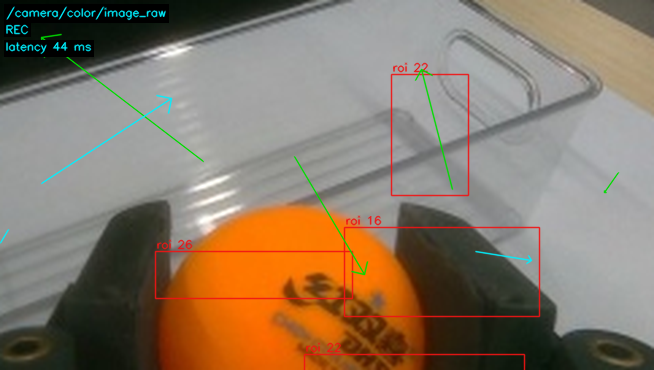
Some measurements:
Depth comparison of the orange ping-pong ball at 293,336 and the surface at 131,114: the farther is the surface at 131,114.
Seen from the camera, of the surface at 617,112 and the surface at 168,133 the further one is the surface at 617,112.
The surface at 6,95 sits 19cm from the camera.
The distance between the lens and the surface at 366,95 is 30cm.
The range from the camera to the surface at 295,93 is 27cm.
